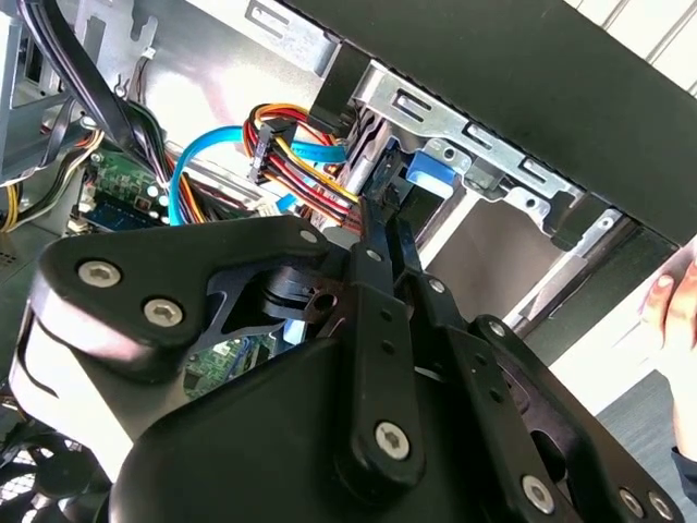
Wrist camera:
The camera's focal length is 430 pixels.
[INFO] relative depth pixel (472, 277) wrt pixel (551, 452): 16 centimeters
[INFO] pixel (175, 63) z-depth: 28 centimeters
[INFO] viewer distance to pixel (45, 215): 33 centimeters
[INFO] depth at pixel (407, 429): 7 centimeters
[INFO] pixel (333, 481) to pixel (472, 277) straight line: 21 centimeters
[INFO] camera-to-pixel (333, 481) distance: 6 centimeters
